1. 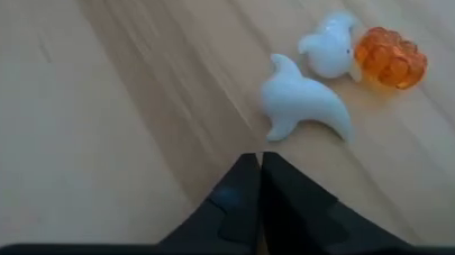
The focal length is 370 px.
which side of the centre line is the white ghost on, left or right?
right
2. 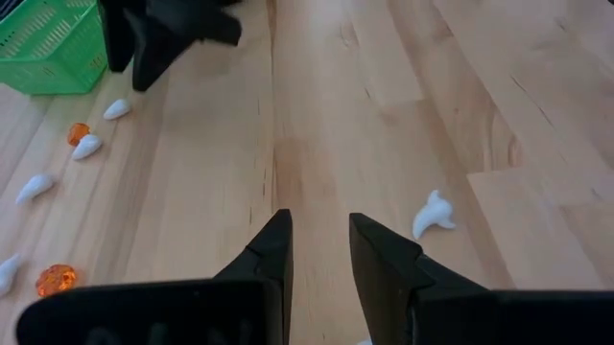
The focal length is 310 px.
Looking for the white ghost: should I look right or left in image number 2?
right
